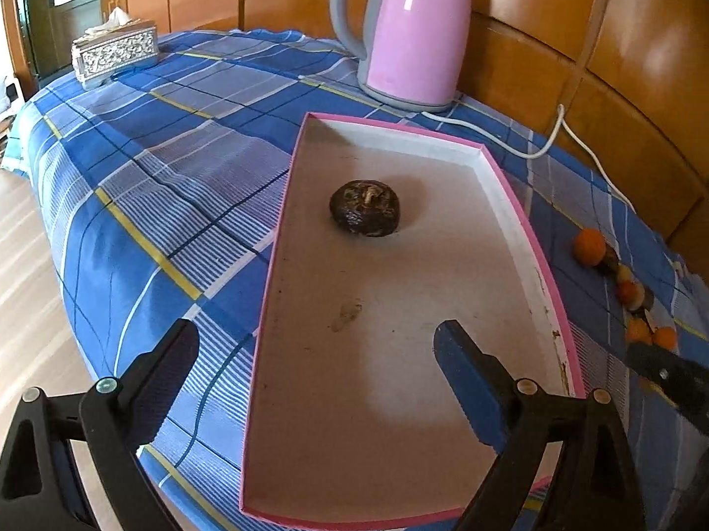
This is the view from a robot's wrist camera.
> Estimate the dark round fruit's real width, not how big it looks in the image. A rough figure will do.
48 mm.
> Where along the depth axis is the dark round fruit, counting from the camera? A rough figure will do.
195 mm.
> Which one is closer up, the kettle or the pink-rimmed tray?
The pink-rimmed tray.
